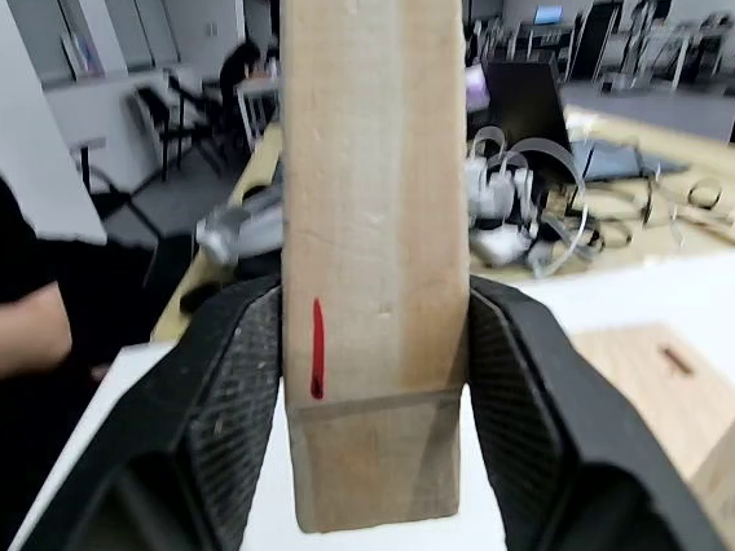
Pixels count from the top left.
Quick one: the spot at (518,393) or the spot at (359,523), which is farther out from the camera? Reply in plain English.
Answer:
Farther: the spot at (359,523)
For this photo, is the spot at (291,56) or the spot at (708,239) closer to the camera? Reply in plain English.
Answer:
The nearer one is the spot at (291,56).
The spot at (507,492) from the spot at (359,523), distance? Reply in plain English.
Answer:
That's roughly 1.5in.
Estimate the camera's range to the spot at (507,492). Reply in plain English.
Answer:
It's roughly 2.6in from the lens.
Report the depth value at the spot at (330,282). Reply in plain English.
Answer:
Maybe 3.2in.
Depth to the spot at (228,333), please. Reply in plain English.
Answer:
Roughly 2.6in from the viewpoint.
